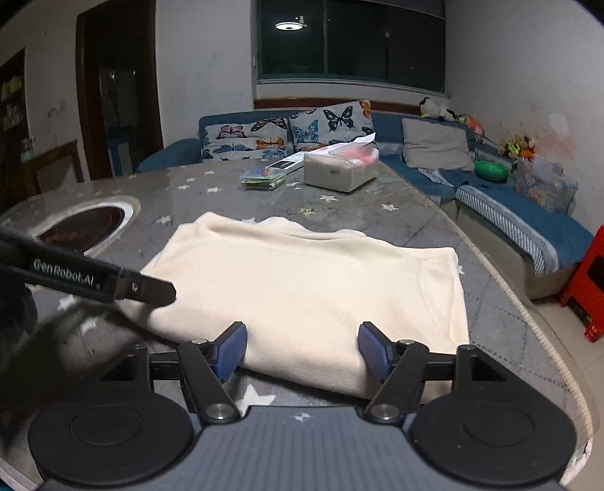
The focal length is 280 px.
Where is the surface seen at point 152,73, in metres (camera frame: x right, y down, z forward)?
(-1.216, -1.528, 1.661)

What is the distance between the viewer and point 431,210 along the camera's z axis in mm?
375

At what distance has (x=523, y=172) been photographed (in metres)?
1.390

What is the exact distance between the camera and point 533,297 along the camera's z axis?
1076 millimetres

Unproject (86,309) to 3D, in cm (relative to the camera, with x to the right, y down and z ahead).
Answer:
(-20.4, 4.5, 20.5)

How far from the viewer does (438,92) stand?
2.454 metres

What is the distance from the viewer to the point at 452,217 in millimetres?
1575

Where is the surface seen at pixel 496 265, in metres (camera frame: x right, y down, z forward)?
(0.215, 0.005, 0.258)

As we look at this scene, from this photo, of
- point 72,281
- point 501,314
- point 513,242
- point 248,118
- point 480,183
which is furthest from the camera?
point 248,118

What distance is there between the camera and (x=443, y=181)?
1587 millimetres

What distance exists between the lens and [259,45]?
2.175 meters

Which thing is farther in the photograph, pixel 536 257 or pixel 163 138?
pixel 163 138

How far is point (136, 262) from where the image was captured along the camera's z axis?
26.9 centimetres

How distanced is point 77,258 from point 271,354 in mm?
118

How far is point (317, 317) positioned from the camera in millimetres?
169

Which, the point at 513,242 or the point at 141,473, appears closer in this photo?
the point at 141,473

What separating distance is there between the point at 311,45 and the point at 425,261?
2.954 m

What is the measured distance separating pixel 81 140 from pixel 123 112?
56.18 inches

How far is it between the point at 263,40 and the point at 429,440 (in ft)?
10.176

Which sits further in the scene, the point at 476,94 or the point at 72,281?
the point at 476,94

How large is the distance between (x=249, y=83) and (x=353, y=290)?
2233 mm

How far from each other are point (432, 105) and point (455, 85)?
828 mm

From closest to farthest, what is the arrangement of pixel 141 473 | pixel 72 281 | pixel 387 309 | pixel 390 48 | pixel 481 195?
pixel 141 473 < pixel 72 281 < pixel 387 309 < pixel 481 195 < pixel 390 48
